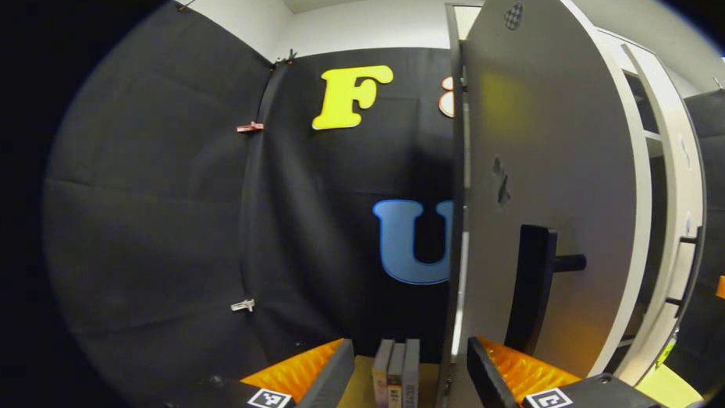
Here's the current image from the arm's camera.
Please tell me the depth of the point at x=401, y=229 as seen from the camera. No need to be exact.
824 mm
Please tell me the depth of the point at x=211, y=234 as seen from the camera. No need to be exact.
693 mm
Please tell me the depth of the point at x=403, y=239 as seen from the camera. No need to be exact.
821 mm
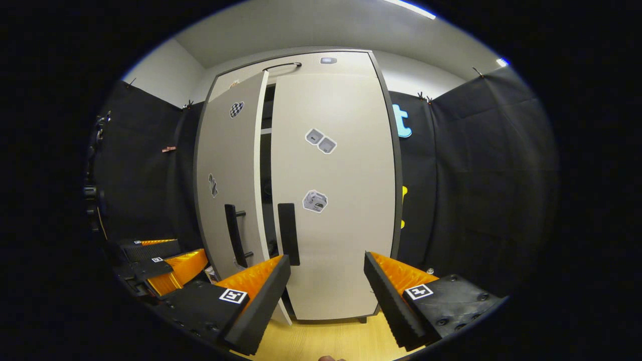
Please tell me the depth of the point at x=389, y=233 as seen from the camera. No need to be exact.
315 mm
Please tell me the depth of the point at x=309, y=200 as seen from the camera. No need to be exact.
322 mm
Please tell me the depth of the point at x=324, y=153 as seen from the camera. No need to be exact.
321 mm
